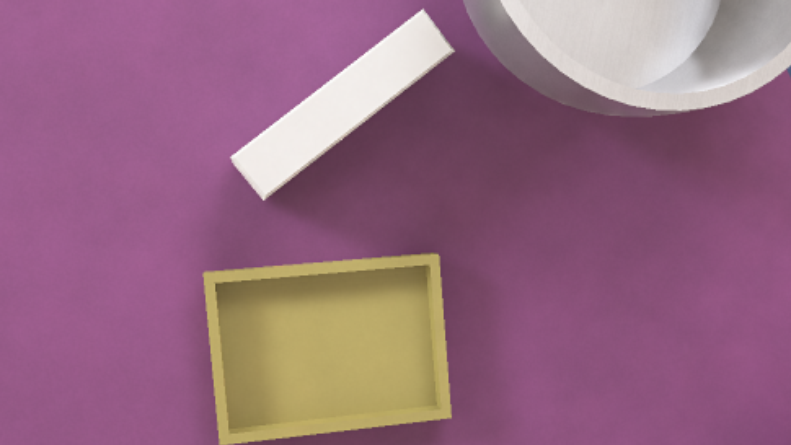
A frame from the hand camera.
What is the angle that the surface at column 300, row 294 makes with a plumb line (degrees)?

90

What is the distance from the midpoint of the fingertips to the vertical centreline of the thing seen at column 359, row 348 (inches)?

0.5

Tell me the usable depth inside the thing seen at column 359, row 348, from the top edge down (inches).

0.3

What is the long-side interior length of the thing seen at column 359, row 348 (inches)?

2.6

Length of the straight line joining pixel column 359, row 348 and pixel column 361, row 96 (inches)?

3.2

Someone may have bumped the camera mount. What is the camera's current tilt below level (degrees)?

82

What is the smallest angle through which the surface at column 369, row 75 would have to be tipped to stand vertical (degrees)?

90

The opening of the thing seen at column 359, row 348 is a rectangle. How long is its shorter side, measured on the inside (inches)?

1.8

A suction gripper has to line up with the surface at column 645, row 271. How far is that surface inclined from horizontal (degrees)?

0

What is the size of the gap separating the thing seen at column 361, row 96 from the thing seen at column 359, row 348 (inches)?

0.8

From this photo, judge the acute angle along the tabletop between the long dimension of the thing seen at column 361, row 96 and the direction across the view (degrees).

39

